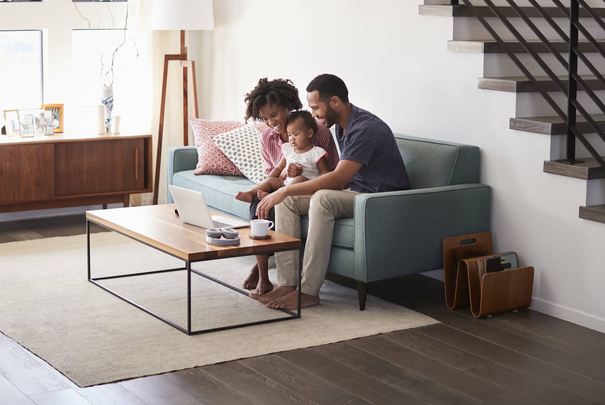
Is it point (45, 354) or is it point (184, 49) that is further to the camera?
point (184, 49)

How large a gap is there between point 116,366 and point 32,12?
3.45 meters

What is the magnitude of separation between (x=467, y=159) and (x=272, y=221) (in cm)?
101

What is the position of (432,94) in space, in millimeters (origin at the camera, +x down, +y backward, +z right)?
(-576, -4199, 691)

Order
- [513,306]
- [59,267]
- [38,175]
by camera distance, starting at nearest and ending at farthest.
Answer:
[513,306], [59,267], [38,175]

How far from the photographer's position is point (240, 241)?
11.0ft

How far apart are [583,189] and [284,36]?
8.38ft

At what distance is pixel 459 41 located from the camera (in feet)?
13.0

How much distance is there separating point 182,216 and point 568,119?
1823 mm

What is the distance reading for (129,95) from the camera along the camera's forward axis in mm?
5922

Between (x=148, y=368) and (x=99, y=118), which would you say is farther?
(x=99, y=118)

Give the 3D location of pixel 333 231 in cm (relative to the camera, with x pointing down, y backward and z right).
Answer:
(14, -364, 14)

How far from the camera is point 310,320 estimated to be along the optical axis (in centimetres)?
344

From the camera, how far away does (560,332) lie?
3.37 meters

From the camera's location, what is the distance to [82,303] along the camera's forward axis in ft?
12.0

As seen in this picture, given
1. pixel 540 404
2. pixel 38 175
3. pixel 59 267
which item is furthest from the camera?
pixel 38 175

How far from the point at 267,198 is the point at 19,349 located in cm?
128

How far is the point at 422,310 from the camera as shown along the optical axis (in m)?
3.66

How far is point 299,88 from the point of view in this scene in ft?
17.1

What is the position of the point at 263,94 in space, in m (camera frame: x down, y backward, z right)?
(-0.54, -3.97, -0.19)

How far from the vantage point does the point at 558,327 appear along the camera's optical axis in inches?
135

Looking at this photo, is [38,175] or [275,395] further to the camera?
[38,175]

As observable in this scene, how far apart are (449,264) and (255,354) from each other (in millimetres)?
1148
